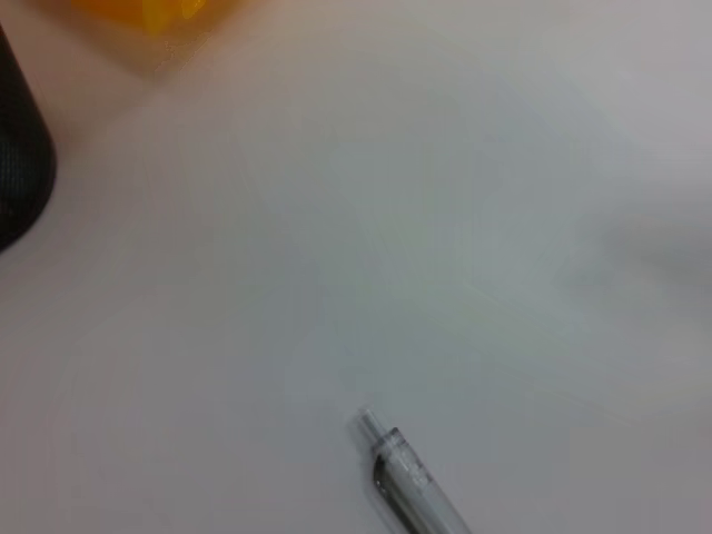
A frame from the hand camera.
I need the actual distance from the surface at <547, 28> to the surface at <322, 496>, not the on-screen one.
A. 22 centimetres
B. 13 centimetres

A.

Range to the surface at <322, 496>?
A. 4 centimetres
B. 6 centimetres
C. 12 centimetres
D. 21 centimetres

D.

How far does the surface at <644, 487> lie from the point of view of this shot?
A. 11 centimetres
B. 16 centimetres
C. 8 centimetres
D. 23 centimetres

D.

How much distance separates the camera from the surface at <496, 261>?
A. 25 centimetres
B. 52 centimetres
C. 108 centimetres
D. 12 centimetres

A.

